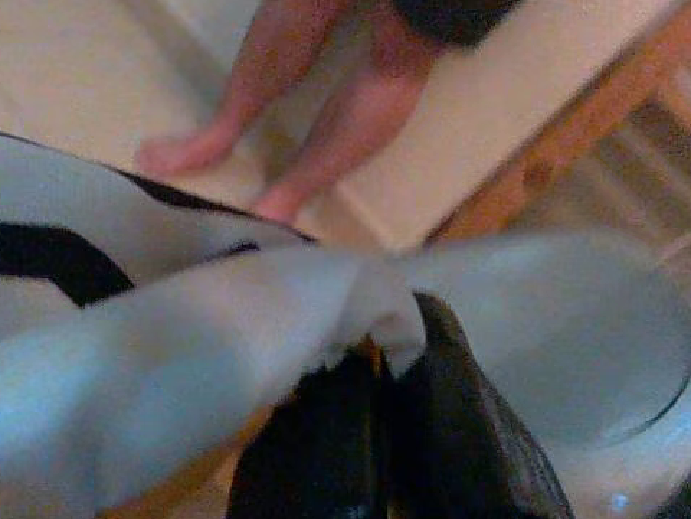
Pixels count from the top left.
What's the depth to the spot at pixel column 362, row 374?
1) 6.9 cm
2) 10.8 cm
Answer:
1
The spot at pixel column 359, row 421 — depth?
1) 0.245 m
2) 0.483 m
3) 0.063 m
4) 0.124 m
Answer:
3
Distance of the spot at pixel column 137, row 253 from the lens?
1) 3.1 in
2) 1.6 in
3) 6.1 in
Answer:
1
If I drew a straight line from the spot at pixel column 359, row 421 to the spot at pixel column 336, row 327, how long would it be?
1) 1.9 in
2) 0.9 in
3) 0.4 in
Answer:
3
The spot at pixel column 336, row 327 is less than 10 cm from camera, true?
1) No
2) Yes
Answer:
2
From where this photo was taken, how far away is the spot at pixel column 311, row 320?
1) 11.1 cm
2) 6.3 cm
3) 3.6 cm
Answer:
2
